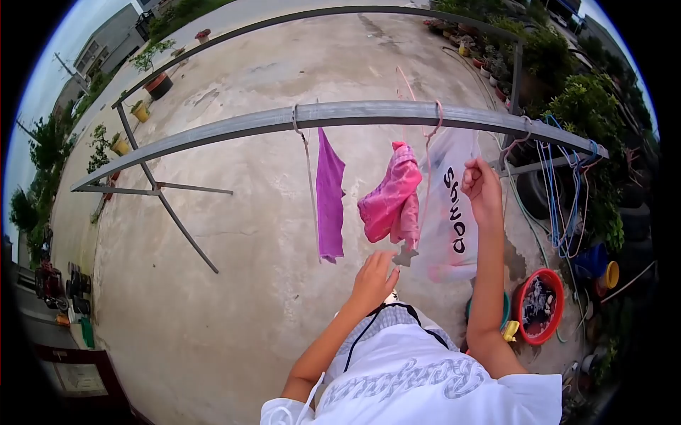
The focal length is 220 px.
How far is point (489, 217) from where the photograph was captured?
281 millimetres

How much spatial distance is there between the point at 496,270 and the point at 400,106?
0.293 metres

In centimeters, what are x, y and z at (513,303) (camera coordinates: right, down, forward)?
(126.3, 66.5, 105.5)

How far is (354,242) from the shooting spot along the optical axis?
1.439 metres

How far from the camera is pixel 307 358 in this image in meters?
0.340

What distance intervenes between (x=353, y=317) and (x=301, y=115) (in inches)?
13.37

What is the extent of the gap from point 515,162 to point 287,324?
8.044 ft

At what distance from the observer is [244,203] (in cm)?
167.8

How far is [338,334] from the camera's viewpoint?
36.2 centimetres

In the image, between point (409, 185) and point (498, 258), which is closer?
point (498, 258)

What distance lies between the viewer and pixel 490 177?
27.6 centimetres

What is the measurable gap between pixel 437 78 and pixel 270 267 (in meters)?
2.692

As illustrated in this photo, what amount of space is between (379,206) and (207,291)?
1.610 m

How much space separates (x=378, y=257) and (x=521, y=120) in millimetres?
353

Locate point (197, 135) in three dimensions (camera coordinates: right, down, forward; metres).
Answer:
(-0.206, -0.112, 0.263)

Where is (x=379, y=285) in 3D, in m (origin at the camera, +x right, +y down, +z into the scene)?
(0.077, 0.133, 0.365)

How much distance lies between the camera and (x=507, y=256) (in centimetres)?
125.4

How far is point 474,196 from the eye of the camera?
13.14 inches

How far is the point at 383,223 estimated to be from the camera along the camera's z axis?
553 millimetres
